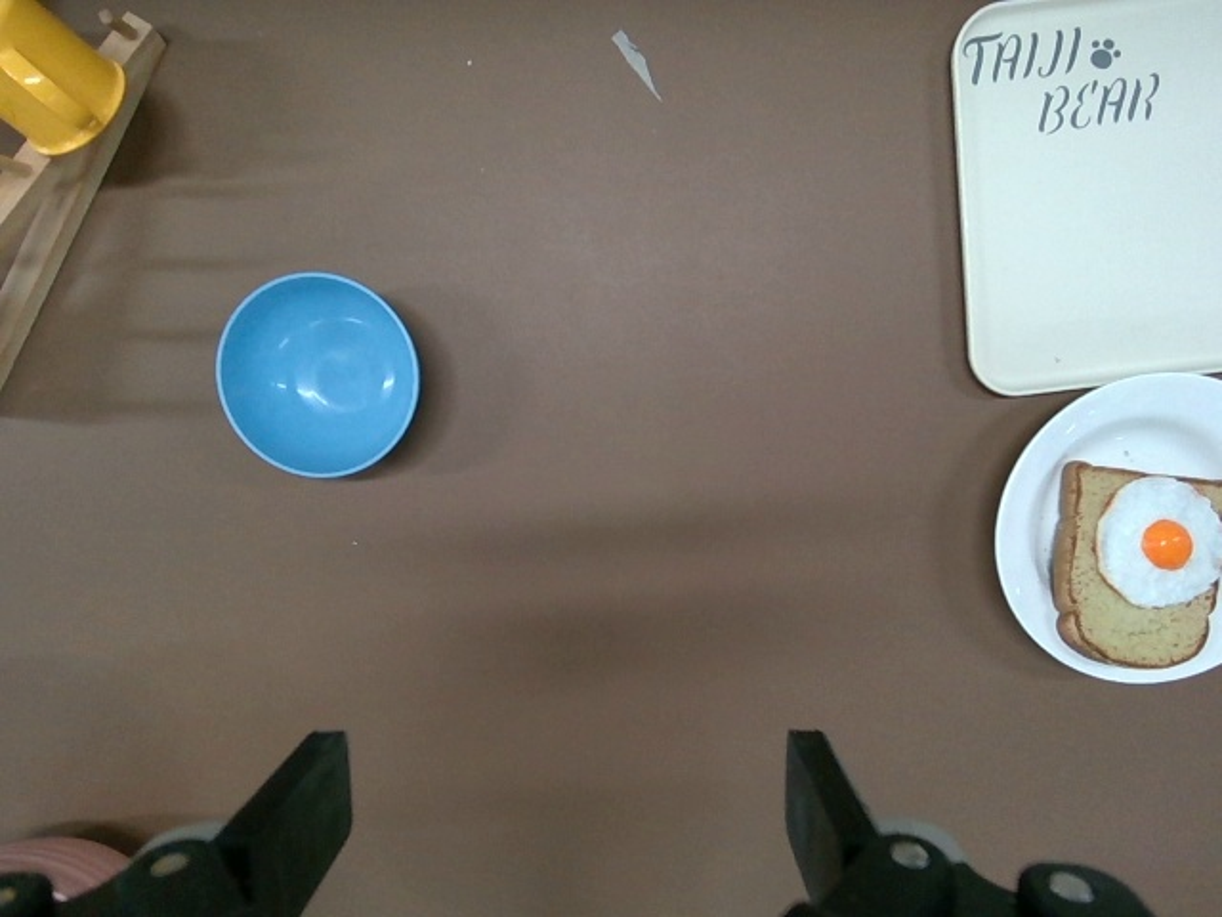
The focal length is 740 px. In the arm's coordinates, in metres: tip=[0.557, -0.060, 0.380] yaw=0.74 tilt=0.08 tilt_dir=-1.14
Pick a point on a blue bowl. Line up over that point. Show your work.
Blue bowl: pixel (316, 358)
Going straight down, the gripper lands at: (615, 469)
Gap right in the picture ≈ -0.208 m
Gap up in the picture ≈ 0.085 m
Picture right, in the arm's axes = (cos(yaw), sin(yaw)) = (cos(0.74), sin(0.74)) = (0.738, 0.674)
Picture up, in the arm's axes = (-sin(yaw), cos(yaw)) = (-0.674, 0.738)
Move = gap right × picture right + gap up × picture up = -0.208 × (0.738, 0.674) + 0.085 × (-0.674, 0.738) = (-0.211, -0.077) m
New position = tip + move = (0.557, -0.060) + (-0.211, -0.077) = (0.346, -0.137) m
Length of the move = √((-0.211)² + (-0.077)²) = 0.225 m
Lined up already (within 0.02 m)? 0.225 ≥ 0.02, so no
